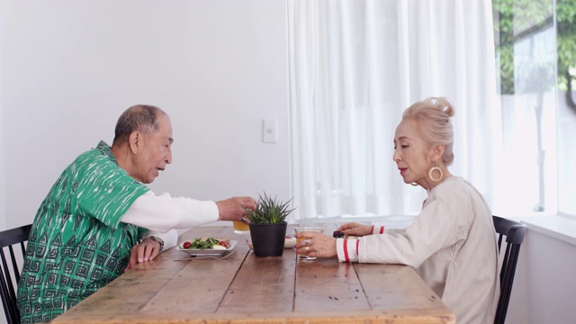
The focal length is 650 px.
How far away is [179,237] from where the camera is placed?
2535 millimetres

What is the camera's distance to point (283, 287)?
1476 millimetres

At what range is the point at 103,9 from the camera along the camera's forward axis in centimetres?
338

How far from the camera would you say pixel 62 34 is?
3.38m

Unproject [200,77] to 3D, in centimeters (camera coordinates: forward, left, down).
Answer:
(338, 46, -44)

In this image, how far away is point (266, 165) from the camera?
11.1ft

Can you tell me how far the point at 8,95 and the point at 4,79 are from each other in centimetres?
9

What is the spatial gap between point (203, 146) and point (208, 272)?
5.73 feet

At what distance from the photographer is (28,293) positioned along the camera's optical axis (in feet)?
6.34

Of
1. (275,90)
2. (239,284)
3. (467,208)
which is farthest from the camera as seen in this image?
(275,90)

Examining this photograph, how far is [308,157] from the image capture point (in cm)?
343

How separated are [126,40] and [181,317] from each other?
244 cm

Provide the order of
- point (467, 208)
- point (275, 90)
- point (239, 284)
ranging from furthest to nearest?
1. point (275, 90)
2. point (467, 208)
3. point (239, 284)

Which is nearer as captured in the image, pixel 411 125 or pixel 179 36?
pixel 411 125

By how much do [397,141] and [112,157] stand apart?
953mm

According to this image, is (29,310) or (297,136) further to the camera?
(297,136)

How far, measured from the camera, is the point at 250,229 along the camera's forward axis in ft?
6.29

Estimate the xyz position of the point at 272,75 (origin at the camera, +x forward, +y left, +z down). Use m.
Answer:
(3.38, 0.08, -0.45)

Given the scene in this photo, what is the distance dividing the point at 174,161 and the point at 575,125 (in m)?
1.99

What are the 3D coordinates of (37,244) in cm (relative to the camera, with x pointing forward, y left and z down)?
(197, 76, 25)

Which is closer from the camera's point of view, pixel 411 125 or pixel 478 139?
pixel 411 125

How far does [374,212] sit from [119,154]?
160cm

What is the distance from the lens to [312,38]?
3.43 m
